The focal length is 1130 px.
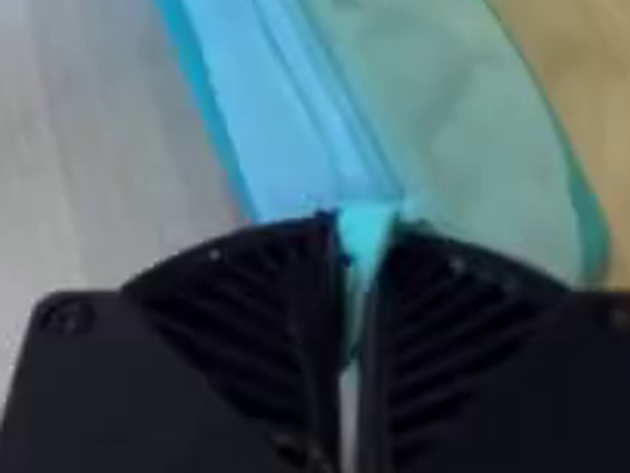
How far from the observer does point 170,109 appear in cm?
33.9

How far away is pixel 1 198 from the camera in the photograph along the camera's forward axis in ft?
1.12

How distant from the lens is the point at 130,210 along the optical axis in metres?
0.33

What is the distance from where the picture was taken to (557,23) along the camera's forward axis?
1.068 ft

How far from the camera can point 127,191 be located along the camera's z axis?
0.33m

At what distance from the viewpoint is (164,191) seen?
0.33m

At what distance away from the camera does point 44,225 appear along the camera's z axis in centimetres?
33.6

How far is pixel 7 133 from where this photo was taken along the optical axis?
1.137 feet

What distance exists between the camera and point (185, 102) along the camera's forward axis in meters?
0.34
